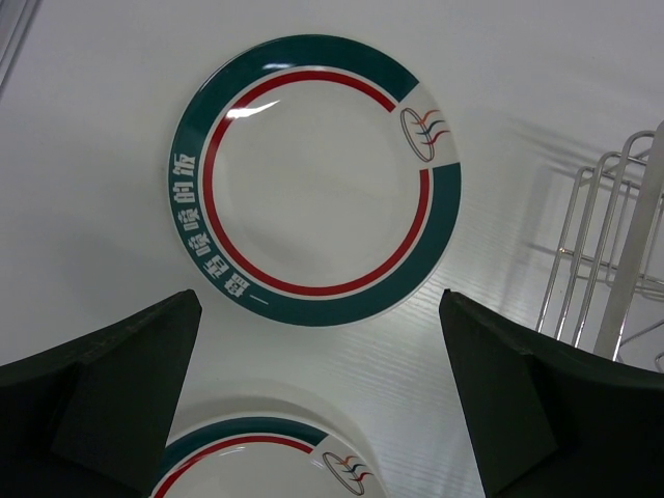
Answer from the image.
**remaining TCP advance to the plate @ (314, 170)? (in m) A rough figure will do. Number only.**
0.15

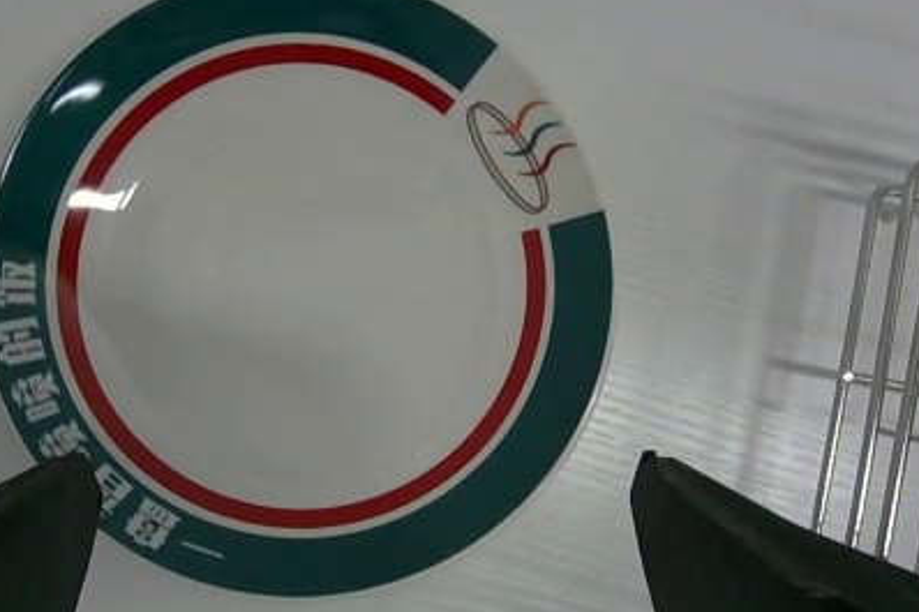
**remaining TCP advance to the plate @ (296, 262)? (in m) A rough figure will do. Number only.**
0.14

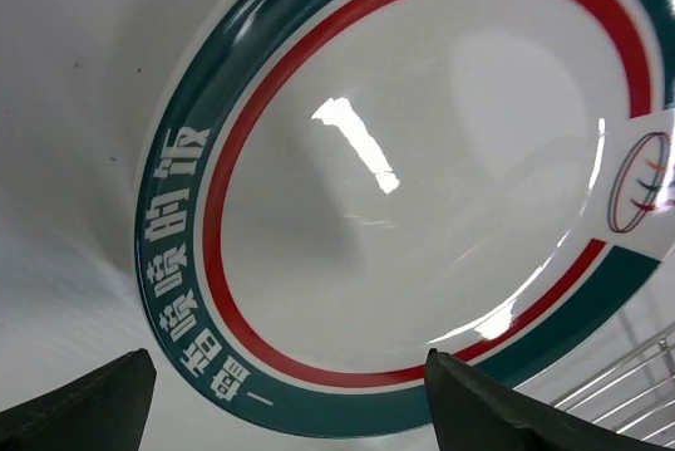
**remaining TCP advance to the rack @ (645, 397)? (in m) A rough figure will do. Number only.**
0.07

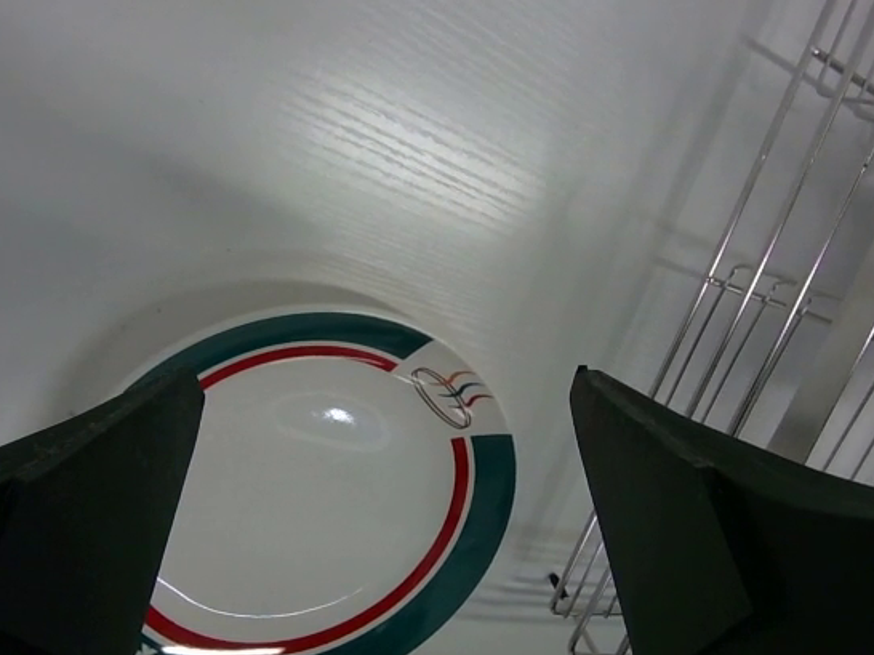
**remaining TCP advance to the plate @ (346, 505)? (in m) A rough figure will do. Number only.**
0.03

